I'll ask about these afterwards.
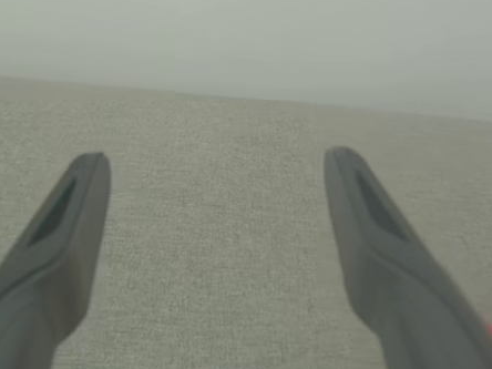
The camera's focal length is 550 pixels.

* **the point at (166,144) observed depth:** 0.413 metres
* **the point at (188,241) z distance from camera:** 0.326 metres
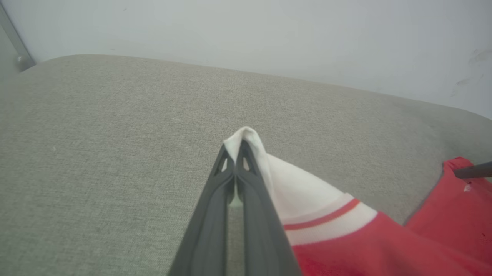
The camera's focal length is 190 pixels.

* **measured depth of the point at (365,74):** 0.591 metres
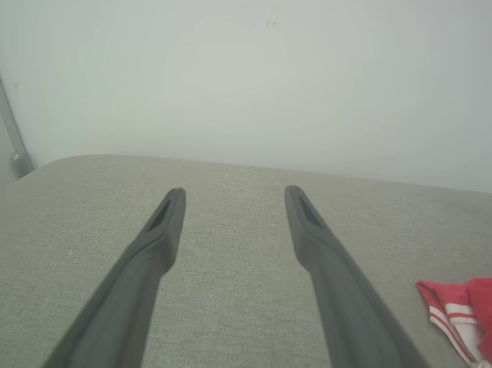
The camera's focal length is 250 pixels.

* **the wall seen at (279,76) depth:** 0.569 metres
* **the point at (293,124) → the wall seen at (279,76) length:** 0.120 metres
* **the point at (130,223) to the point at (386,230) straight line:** 0.336 metres
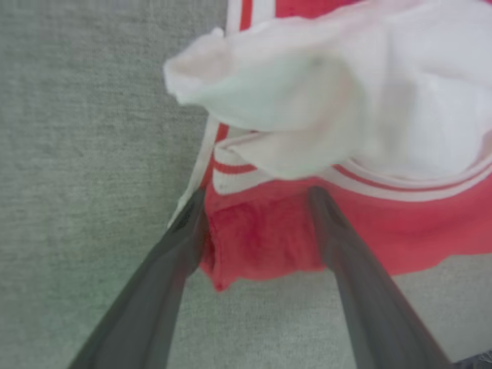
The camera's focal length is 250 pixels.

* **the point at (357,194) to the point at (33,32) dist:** 0.127 metres
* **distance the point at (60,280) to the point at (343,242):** 0.099 metres
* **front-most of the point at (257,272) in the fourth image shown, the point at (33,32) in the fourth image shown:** the point at (33,32) in the fourth image shown
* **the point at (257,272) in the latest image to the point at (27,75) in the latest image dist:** 0.104 metres
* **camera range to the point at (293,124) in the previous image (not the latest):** 0.625 metres
